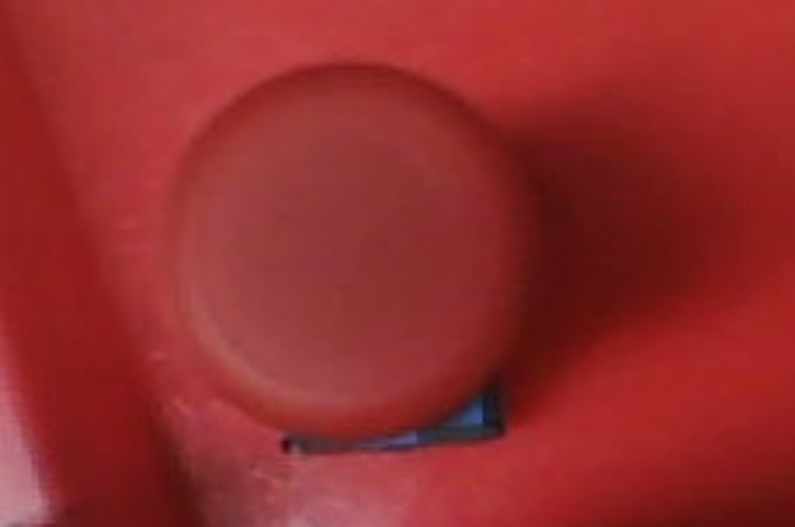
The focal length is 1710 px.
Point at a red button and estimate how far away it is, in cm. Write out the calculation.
Pixel: (352, 216)
Opposite edges: (352, 67), (352, 438)
Span in pixels = 438 - 67 = 371 px
Physical span ≈ 3.7 cm
Depth = focal length × physical span / span in pixels = 1710 × 3.7 / 371 = 17.1 cm
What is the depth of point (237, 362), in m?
0.17
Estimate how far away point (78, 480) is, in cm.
22.1
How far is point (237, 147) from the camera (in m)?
0.17
